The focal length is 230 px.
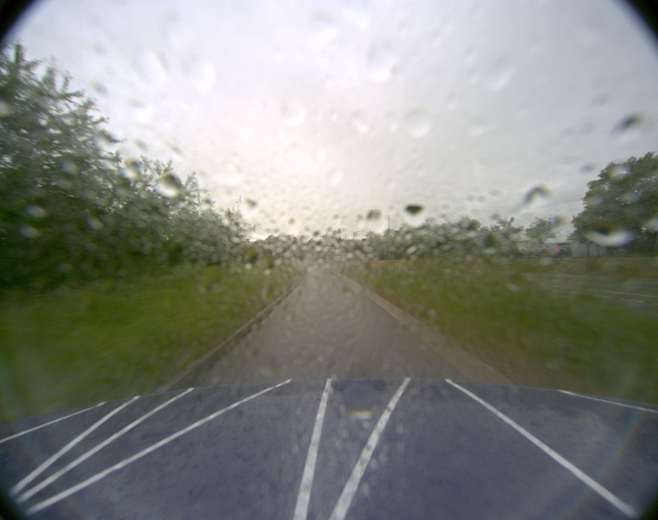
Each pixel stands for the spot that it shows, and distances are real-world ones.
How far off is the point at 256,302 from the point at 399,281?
232 inches

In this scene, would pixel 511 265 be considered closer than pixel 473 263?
Yes

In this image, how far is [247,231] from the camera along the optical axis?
2397cm

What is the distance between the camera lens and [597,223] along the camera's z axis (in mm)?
23625

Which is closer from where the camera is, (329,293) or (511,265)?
(329,293)

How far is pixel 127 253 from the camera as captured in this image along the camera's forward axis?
36.6 ft

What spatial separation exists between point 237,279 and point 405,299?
8.05 m

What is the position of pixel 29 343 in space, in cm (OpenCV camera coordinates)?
(-396, 107, 304)

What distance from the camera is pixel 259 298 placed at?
8.37 metres

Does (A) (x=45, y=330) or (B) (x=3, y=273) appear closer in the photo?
(A) (x=45, y=330)

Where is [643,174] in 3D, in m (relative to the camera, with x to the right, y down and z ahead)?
(28.76, -8.06, 21.18)

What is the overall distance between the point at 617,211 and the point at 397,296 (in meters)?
29.4

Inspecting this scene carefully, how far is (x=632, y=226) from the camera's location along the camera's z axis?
22.4 metres

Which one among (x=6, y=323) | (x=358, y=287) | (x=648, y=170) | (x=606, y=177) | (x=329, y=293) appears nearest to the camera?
(x=6, y=323)

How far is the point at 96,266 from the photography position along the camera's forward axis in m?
10.6

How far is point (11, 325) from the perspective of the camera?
3398 mm

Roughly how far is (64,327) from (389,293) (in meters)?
8.69

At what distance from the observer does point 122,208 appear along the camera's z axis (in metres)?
10.5

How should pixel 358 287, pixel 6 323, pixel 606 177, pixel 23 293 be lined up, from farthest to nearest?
pixel 606 177 → pixel 358 287 → pixel 23 293 → pixel 6 323

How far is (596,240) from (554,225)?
4703mm

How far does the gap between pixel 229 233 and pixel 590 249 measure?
35.0m

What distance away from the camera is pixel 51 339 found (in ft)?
10.9

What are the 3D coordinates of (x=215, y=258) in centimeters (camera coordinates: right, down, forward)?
(-1139, -43, 2282)
